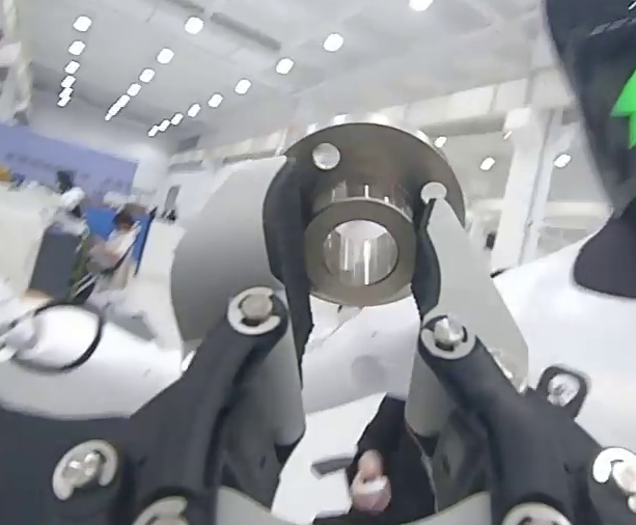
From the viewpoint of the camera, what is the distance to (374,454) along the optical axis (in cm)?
143.9

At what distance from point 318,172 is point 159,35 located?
30.156ft

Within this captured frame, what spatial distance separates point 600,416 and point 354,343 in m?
0.307

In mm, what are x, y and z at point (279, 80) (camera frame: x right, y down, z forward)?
(-690, -3223, 8607)

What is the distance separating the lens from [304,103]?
345.89 inches

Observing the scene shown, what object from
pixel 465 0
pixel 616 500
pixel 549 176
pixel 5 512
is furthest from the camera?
pixel 549 176

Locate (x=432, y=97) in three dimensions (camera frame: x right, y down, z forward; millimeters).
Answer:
(1888, -2734, 7913)

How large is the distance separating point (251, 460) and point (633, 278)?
0.332 metres

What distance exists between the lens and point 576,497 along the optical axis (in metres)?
0.074

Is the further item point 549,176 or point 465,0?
point 549,176

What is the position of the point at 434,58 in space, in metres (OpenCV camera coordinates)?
(1.747, -3.068, 7.130)

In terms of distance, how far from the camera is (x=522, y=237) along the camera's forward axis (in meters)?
6.962

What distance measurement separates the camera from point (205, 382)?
8.2 centimetres

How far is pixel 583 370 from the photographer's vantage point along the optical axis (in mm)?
296

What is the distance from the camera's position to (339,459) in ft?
5.037

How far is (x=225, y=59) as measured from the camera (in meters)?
8.297

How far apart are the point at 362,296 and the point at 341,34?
796.8 centimetres

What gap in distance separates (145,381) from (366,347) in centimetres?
25.4

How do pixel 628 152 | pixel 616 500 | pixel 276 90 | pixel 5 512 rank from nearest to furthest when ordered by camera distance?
pixel 616 500 → pixel 628 152 → pixel 5 512 → pixel 276 90

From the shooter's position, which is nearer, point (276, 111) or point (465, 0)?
point (465, 0)

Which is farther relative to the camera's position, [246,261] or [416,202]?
[416,202]

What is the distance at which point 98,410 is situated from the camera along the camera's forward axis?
1.863 ft

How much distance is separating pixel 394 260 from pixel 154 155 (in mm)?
9177
